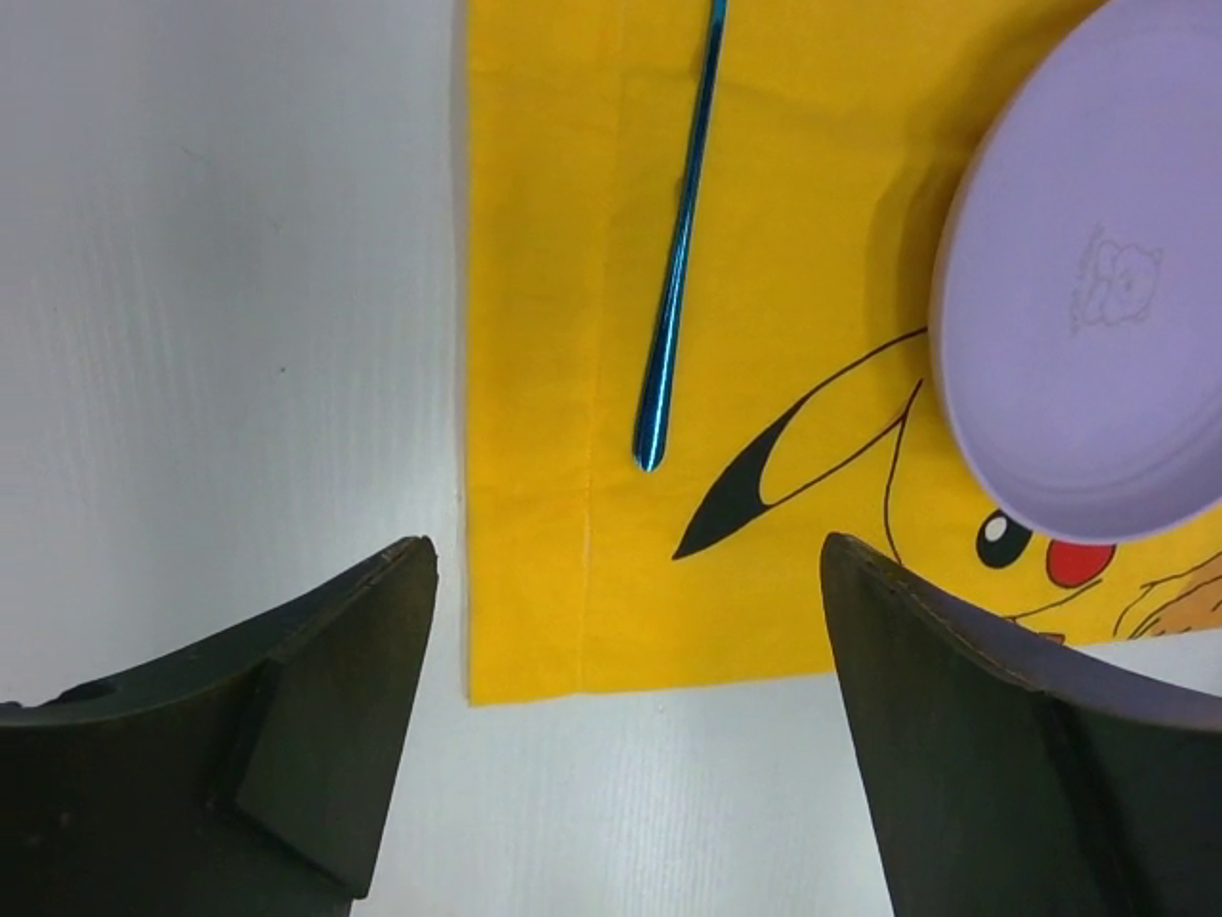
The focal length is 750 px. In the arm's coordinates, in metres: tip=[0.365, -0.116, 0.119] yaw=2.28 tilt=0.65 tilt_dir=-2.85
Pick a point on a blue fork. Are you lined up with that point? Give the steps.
Blue fork: at (659, 371)
Where the gripper would land if it went straight down: (538, 438)
Offset right in the image ≈ 0.040 m
Offset up in the image ≈ 0.019 m
Image right, in the arm's axes = (cos(yaw), sin(yaw)) = (cos(2.28), sin(2.28)) = (-0.651, 0.759)
Image up, in the arm's axes = (-sin(yaw), cos(yaw)) = (-0.759, -0.651)
Move = offset right × image right + offset up × image up = 0.040 × (-0.651, 0.759) + 0.019 × (-0.759, -0.651) = (-0.040, 0.018) m
Target = tip + move = (0.365, -0.116) + (-0.040, 0.018) = (0.325, -0.098) m
Length of the move = √((-0.040)² + 0.018²) = 0.044 m
Lined up (within 0.02 m)? 0.044 ≥ 0.02, so no
